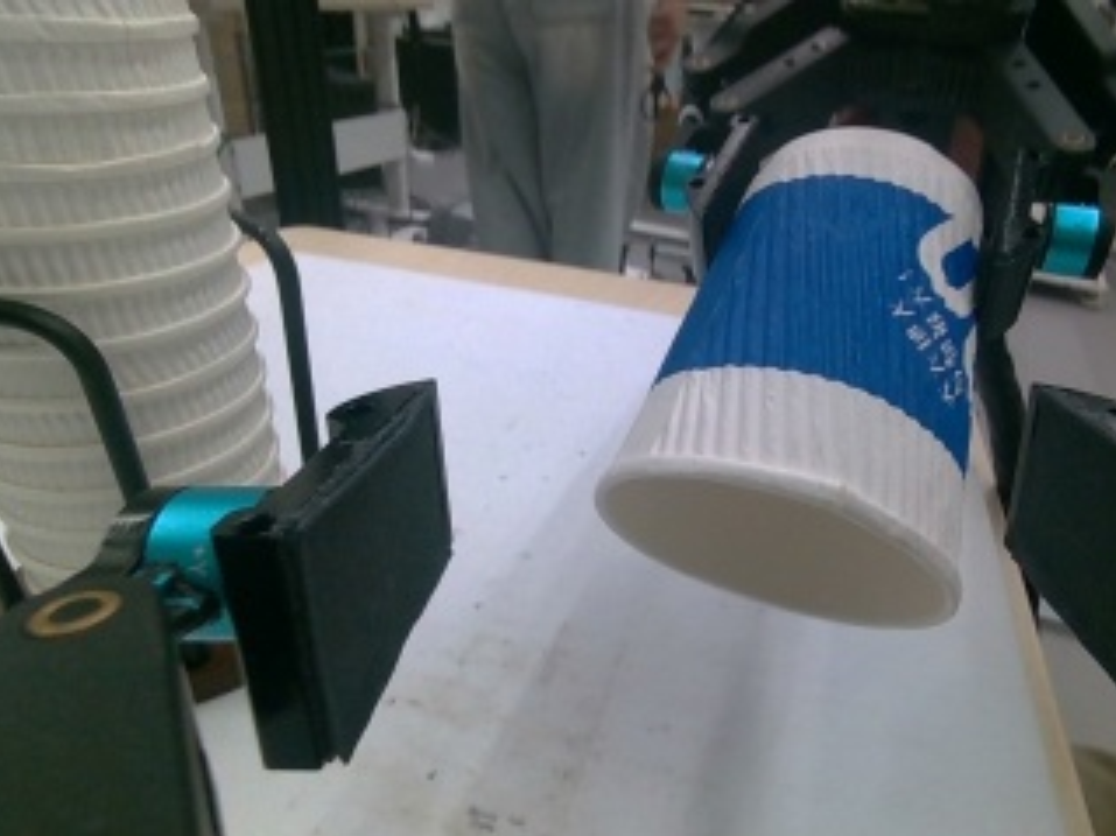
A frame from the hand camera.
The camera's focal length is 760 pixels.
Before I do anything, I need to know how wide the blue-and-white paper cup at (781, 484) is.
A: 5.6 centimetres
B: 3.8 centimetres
A
